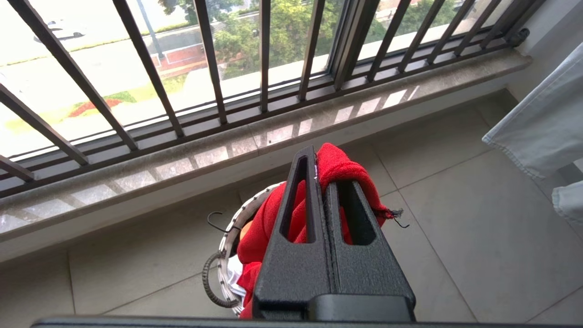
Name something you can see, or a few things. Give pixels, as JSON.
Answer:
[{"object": "laundry basket", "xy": [226, 242]}, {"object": "garment", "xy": [341, 170]}]

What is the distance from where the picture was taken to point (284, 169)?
1.21 metres
